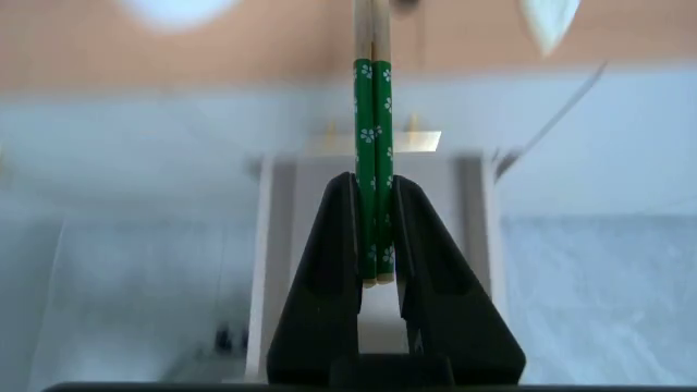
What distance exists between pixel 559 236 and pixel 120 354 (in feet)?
4.27

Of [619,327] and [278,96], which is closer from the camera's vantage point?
[278,96]

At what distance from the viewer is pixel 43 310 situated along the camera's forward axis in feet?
3.55

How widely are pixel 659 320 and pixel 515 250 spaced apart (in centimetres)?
39.6

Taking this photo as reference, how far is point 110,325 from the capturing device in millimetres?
1057

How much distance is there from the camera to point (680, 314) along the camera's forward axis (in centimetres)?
92.4

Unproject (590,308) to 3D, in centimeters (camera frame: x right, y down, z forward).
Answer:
(65.4, 30.4, 94.7)

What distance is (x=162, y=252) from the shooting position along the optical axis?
108.9 cm

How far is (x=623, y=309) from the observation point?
3.081 ft

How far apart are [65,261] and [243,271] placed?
23.59 inches

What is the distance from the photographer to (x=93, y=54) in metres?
0.34

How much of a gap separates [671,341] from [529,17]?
1.07m

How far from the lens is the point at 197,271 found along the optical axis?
41.69 inches

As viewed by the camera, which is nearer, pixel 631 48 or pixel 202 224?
pixel 631 48

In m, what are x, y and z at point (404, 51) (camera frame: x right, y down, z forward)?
(0.050, -0.125, 0.307)

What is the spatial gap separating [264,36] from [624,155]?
58.5cm

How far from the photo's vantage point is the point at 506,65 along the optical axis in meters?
0.30

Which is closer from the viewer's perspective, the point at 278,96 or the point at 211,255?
the point at 278,96

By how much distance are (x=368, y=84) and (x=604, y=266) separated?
1.10m

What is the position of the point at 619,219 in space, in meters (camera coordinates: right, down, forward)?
(0.751, 0.066, 0.974)

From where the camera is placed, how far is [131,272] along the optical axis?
42.81 inches
